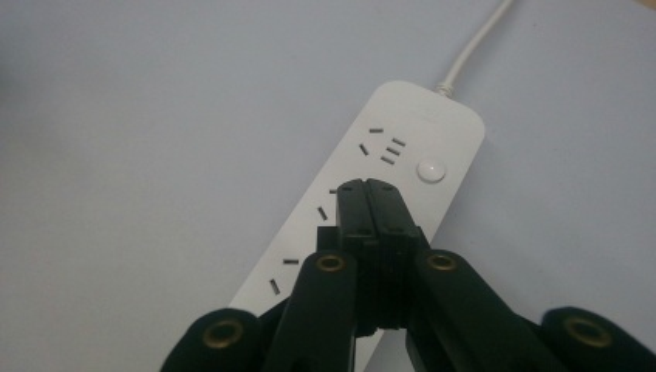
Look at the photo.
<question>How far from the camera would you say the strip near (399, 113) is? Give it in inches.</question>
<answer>7.4 in</answer>
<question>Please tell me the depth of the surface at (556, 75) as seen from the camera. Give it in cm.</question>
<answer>22.9 cm</answer>
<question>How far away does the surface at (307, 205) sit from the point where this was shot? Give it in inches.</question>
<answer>6.8 in</answer>
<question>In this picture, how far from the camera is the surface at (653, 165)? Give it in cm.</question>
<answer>20.0 cm</answer>
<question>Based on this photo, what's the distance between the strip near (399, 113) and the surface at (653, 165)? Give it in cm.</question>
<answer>15.8 cm</answer>
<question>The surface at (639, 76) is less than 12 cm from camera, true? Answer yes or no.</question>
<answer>no</answer>
